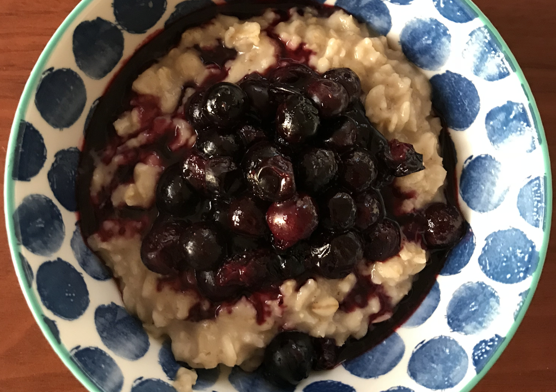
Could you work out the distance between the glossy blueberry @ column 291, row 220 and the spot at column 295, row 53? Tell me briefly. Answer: 6 centimeters or so.
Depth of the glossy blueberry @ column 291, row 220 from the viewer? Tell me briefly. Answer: It's about 19 centimeters away.
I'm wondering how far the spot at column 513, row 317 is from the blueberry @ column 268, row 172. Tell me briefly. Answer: They're about 9 centimeters apart.
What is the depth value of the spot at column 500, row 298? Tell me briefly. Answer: Roughly 21 centimeters from the viewpoint.
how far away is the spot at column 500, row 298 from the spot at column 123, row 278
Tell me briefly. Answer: About 12 centimeters.
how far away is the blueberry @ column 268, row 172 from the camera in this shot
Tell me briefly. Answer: Approximately 19 centimeters.
